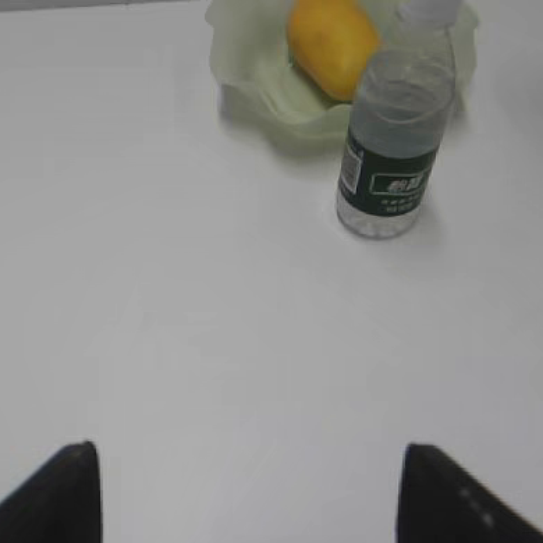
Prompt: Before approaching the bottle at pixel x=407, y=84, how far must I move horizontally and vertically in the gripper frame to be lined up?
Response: right by 92 mm, up by 56 mm

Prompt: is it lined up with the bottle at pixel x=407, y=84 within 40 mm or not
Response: nope

